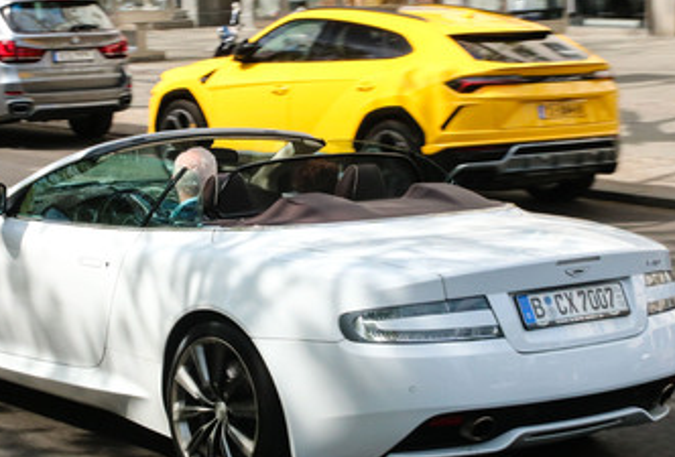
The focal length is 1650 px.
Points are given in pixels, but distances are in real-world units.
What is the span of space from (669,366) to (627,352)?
9.7 inches

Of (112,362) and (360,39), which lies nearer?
(112,362)

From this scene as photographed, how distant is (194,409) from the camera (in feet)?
19.1

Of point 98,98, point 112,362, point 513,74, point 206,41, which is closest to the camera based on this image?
point 112,362

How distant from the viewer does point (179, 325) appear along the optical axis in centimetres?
586

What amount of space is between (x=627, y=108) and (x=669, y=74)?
4194 millimetres

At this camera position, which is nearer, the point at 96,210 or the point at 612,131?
the point at 96,210

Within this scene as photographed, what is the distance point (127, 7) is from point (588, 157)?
20971 mm

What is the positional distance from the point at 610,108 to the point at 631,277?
7.31 metres

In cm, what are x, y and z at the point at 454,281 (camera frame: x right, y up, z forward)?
(38, -17, 535)

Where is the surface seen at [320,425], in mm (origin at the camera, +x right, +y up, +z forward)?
(-56, -640, 5348)

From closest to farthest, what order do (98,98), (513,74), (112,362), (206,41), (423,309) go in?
1. (423,309)
2. (112,362)
3. (513,74)
4. (98,98)
5. (206,41)

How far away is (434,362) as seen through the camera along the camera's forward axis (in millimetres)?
5240

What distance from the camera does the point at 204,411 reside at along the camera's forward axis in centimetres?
577

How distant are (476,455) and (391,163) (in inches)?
57.9

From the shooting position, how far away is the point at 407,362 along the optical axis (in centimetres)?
523

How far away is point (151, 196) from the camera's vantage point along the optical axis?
6.51 metres

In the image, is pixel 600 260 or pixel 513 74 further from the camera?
pixel 513 74

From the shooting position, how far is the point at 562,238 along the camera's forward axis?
590 cm

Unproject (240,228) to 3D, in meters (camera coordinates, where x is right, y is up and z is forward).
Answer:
(-0.36, 0.00, 6.05)

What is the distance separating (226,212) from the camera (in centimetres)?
622

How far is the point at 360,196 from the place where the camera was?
21.5 ft

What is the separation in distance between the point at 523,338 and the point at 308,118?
8.00m
